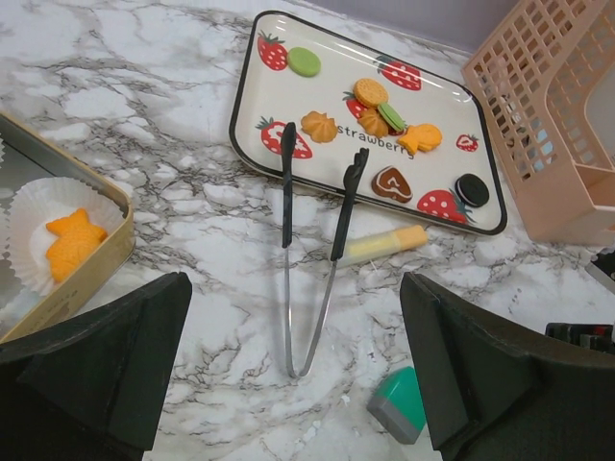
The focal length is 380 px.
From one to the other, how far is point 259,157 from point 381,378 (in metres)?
0.24

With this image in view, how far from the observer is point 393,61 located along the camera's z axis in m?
0.55

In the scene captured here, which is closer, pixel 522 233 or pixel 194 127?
pixel 194 127

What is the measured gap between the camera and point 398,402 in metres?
0.31

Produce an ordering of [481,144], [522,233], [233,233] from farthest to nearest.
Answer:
[481,144] > [522,233] > [233,233]

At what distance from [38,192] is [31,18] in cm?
21.3

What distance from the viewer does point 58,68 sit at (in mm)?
355

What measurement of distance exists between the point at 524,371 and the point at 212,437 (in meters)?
0.26

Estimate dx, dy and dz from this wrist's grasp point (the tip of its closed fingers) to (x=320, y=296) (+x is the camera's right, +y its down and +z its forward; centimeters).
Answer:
(1.6, 3.8, 20.1)

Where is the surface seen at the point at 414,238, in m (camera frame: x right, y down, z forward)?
(0.110, 0.004, 0.399)

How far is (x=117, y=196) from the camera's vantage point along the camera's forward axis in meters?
0.27

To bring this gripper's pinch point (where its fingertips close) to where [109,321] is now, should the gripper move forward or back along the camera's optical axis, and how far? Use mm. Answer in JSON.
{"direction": "back", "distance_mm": 55}

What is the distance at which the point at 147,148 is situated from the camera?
13.85 inches

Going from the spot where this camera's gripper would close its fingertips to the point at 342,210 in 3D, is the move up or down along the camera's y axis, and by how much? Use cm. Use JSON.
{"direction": "up", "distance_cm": 4.2}

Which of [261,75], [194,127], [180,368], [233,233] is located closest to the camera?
[180,368]

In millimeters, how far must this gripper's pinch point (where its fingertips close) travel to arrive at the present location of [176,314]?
45

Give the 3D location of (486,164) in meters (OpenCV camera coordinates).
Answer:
(0.244, -0.098, 0.520)

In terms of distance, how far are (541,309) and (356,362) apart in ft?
0.86

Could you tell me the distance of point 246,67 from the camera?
1.377 ft

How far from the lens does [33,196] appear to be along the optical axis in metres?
0.28

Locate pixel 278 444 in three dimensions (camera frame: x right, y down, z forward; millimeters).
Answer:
(-25, 158, 282)

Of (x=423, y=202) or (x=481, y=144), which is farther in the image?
(x=481, y=144)

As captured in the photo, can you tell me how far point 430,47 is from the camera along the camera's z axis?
62.8cm

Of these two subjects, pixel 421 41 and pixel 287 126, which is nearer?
pixel 287 126

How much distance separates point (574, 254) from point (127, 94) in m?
0.59

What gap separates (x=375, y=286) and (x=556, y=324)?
6.13 inches

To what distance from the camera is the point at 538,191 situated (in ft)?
1.60
